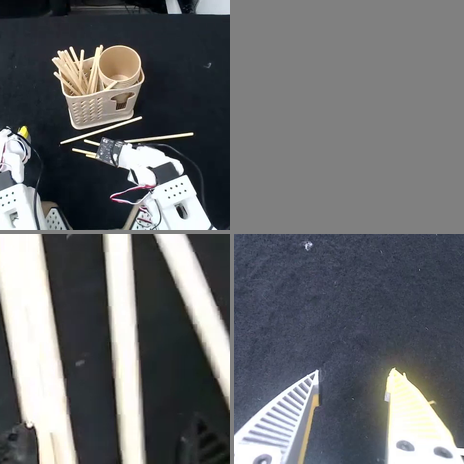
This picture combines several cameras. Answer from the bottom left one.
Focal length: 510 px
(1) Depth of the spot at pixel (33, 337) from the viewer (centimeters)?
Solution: Roughly 12.5cm.
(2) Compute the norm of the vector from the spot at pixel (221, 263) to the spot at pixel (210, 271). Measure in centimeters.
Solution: Just about 0.4cm.
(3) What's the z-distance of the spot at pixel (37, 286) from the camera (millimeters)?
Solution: Its depth is about 122mm.
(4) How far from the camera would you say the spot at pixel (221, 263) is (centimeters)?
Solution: The spot at pixel (221, 263) sits about 14.1cm away.
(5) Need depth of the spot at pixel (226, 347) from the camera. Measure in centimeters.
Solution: It's about 14.5cm away.
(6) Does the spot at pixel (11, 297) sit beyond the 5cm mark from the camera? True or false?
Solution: true
